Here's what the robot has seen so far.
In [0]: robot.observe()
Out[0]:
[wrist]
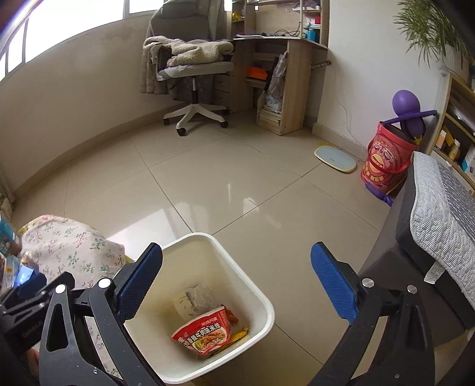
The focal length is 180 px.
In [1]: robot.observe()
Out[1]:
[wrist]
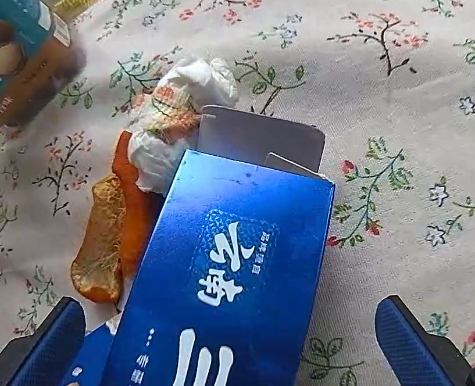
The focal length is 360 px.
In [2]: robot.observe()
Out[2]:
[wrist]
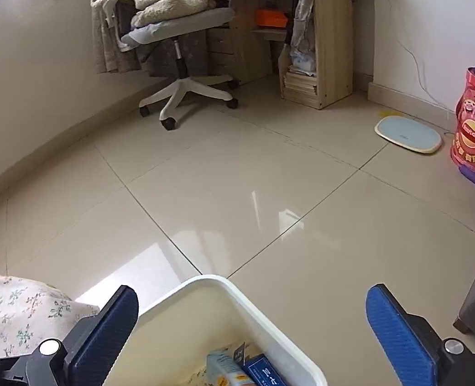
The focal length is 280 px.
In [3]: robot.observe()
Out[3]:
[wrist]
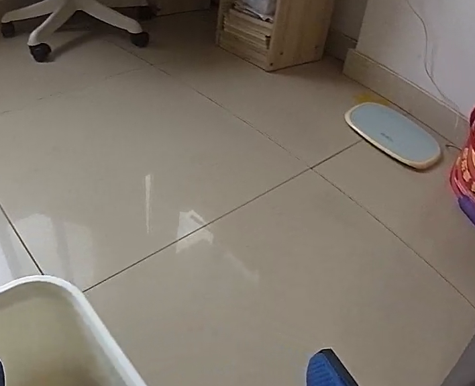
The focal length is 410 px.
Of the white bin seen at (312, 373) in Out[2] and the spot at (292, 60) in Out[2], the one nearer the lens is the white bin seen at (312, 373) in Out[2].
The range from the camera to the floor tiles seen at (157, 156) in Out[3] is 85 cm.
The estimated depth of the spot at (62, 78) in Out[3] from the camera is 106 cm.
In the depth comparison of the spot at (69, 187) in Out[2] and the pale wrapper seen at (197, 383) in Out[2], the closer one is the pale wrapper seen at (197, 383) in Out[2].
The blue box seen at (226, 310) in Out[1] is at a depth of 10 cm.
